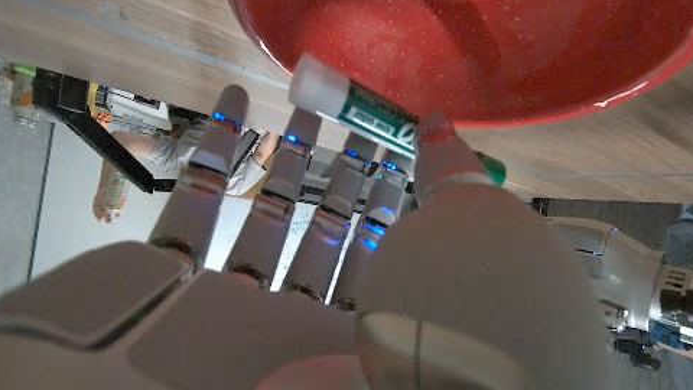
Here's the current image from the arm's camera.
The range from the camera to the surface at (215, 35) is 277 millimeters.
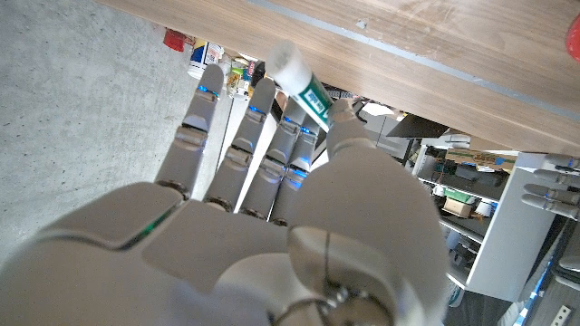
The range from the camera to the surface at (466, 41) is 260 millimeters.
